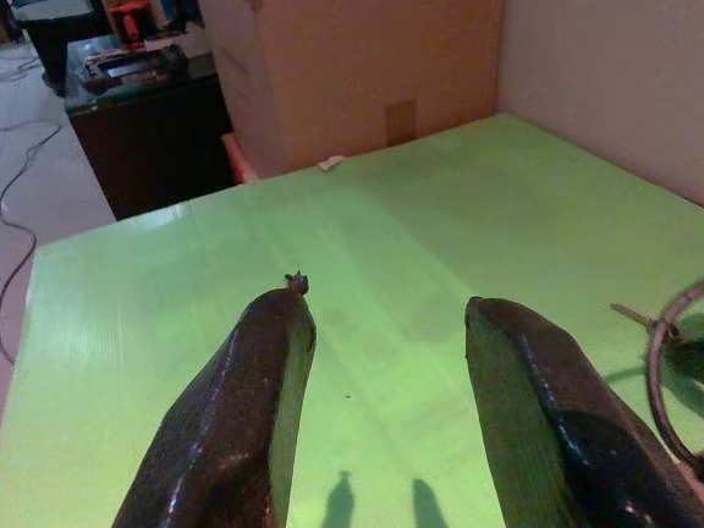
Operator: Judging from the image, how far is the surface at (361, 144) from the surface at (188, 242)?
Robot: A straight line from the surface at (361, 144) to the surface at (188, 242) would be 0.257 meters long.
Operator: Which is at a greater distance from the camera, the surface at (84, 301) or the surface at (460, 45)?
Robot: Of the two, the surface at (84, 301) and the surface at (460, 45), the farther is the surface at (460, 45).
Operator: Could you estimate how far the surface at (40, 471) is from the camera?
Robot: The camera depth at the surface at (40, 471) is 0.317 meters.
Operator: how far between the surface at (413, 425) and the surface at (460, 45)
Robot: A string stretched from the surface at (413, 425) to the surface at (460, 45) would measure 0.495 meters.
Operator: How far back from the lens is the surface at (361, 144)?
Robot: The distance from the camera to the surface at (361, 144) comes out to 0.636 meters.
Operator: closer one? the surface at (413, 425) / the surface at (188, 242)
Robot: In this photo, of the surface at (413, 425) and the surface at (188, 242), the one closer to the camera is the surface at (413, 425).
